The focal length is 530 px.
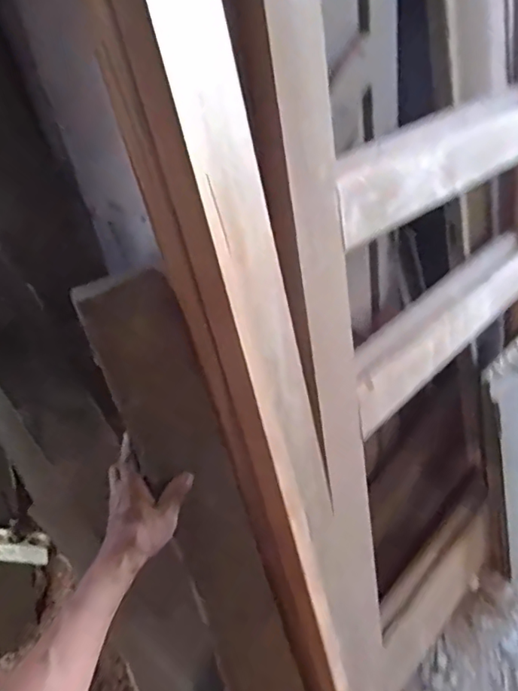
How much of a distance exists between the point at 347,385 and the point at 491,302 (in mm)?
503

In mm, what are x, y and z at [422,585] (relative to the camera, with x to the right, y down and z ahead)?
(390, 571, 1226)

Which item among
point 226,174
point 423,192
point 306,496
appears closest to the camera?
point 226,174

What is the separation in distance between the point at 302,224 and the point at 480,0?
812 mm

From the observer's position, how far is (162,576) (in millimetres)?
1284

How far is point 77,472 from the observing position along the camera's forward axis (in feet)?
2.874

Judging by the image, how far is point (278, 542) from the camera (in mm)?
700

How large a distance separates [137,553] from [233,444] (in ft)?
0.507

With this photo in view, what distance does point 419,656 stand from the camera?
1.269 metres

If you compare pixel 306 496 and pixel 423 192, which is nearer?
pixel 306 496

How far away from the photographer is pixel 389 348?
2.975 ft

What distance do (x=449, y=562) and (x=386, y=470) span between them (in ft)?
0.894

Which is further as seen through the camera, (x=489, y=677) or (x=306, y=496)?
(x=489, y=677)

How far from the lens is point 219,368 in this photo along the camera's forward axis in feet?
1.949

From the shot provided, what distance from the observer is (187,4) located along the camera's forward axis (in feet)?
1.546

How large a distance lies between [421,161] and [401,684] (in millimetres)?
1145

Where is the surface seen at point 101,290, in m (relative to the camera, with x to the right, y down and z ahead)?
(-0.168, -0.059, 0.583)

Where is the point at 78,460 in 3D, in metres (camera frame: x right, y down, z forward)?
(-0.289, 0.186, 0.874)

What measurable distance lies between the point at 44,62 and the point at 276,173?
256 millimetres

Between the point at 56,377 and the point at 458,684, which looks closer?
the point at 56,377

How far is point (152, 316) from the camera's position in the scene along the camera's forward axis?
1.907 feet

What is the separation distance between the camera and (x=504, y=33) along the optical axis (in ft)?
3.617

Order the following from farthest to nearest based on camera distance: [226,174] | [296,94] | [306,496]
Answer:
1. [306,496]
2. [296,94]
3. [226,174]
